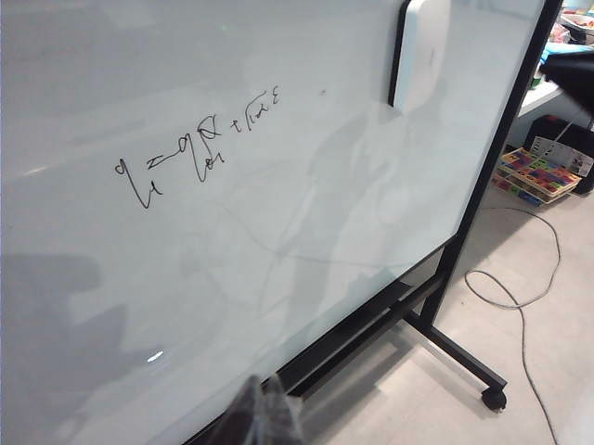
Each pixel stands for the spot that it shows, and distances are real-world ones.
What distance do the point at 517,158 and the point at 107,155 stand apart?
7.652 feet

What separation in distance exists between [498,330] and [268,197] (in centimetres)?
133.1

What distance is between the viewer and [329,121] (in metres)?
0.464

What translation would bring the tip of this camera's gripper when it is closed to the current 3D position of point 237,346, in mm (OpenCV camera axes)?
(-80, 124, 461)

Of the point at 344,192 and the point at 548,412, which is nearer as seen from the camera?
the point at 344,192

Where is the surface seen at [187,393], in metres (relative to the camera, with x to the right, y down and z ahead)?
(-0.146, 0.211, 0.525)

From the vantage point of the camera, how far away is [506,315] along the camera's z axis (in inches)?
61.13

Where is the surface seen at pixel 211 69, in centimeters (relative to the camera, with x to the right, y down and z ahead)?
(-7.4, -12.2, 33.2)

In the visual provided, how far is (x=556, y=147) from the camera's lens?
208.8 centimetres

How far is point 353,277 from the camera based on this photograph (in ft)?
2.337

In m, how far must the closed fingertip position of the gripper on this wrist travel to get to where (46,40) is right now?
0.259

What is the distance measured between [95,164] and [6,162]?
0.054 m

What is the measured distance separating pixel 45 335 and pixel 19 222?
0.358 feet

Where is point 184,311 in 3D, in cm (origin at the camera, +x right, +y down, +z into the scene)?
(-12.8, 9.4, 44.8)

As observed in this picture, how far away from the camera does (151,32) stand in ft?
0.951

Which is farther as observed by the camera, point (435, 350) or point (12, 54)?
point (435, 350)

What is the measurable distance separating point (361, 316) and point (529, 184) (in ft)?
5.462

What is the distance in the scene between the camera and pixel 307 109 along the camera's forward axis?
1.409 feet

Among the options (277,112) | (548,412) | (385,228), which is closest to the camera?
(277,112)

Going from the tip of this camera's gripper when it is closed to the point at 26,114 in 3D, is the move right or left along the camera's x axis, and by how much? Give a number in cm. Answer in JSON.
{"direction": "left", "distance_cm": 16.3}

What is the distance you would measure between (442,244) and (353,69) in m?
0.630

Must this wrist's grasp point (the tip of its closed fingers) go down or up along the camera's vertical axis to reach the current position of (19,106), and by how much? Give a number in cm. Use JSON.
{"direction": "up", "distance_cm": 10.9}

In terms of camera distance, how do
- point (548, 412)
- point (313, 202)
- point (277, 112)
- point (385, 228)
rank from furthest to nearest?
point (548, 412) → point (385, 228) → point (313, 202) → point (277, 112)

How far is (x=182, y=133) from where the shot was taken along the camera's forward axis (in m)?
0.342

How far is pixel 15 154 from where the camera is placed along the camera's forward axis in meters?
0.267

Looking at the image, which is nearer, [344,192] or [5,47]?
[5,47]

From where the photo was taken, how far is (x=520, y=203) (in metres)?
2.128
